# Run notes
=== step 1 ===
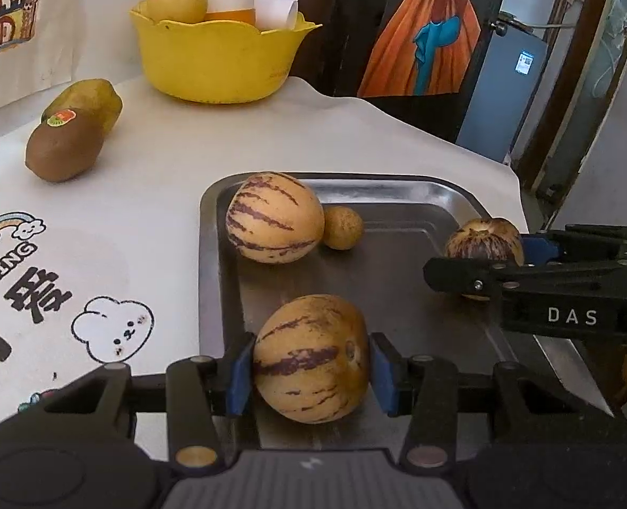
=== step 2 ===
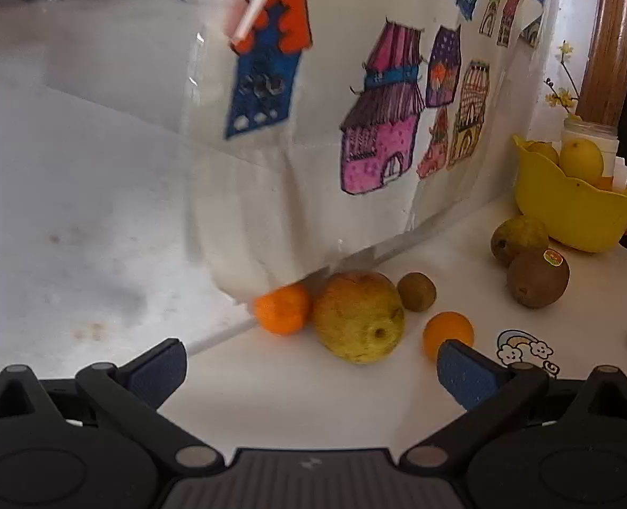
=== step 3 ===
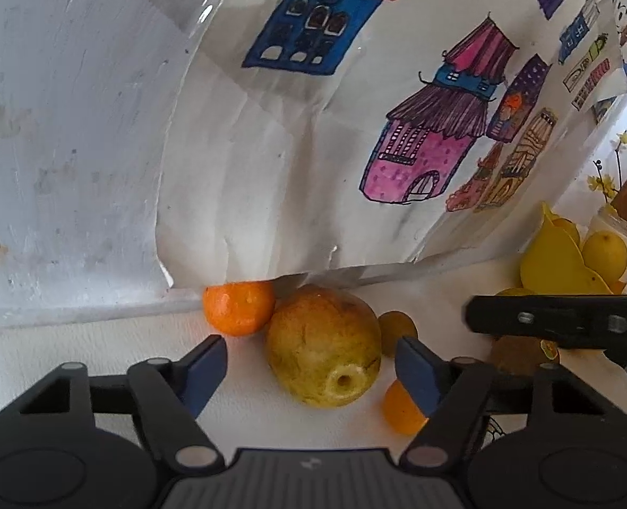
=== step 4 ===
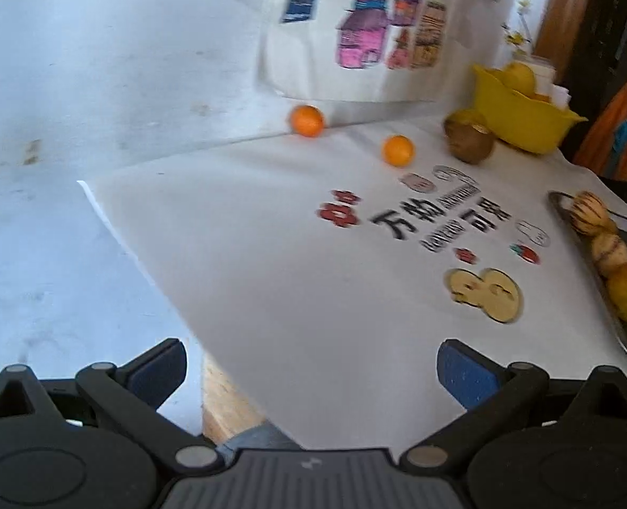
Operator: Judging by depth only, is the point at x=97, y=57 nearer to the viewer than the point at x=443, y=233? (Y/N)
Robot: Y
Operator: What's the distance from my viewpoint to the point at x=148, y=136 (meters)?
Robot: 0.288 meters or so.
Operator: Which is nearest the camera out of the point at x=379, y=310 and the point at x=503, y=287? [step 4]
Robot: The point at x=379, y=310.
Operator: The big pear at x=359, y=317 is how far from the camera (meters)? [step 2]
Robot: Looks like 0.196 meters.
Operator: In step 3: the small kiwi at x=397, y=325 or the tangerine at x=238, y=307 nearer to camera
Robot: The tangerine is nearer.
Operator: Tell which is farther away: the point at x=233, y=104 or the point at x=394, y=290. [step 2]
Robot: It's the point at x=394, y=290.
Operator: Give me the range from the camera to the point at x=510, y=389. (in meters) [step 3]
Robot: Around 0.085 meters.
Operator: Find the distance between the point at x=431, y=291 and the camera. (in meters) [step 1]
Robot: About 0.227 meters.
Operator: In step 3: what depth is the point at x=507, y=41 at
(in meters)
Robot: Around 0.160 meters.
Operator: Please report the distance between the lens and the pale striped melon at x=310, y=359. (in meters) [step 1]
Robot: Looks like 0.124 meters.
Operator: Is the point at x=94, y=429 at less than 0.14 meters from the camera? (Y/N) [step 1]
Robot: Y
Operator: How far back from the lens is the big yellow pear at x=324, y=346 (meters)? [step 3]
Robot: Approximately 0.150 meters.
